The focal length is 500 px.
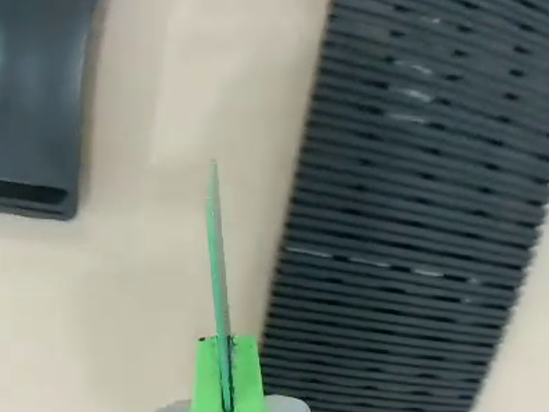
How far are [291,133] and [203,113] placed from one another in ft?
0.188

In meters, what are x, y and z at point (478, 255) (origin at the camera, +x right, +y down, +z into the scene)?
(0.141, 0.033, 0.325)

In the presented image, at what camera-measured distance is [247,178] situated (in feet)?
1.053

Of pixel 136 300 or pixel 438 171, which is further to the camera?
pixel 136 300

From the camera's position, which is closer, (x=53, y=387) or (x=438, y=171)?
(x=438, y=171)

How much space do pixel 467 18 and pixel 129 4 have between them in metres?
0.209

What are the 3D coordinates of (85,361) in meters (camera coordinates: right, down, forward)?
(-0.144, 0.117, 0.351)

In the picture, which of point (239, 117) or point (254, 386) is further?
point (239, 117)

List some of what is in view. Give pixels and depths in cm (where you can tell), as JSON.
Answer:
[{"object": "BCB", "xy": [216, 251]}, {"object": "rack", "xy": [436, 175], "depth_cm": 30.9}]

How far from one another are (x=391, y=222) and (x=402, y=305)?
2.43 inches

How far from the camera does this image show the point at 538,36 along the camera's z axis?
0.284 meters

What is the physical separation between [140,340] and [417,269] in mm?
203

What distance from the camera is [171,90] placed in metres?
0.303

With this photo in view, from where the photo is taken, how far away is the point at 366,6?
27.6cm

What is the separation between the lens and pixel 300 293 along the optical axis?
0.322 meters

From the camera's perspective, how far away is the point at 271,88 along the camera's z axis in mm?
307

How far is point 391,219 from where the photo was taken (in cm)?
31.3

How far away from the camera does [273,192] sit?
0.325 meters
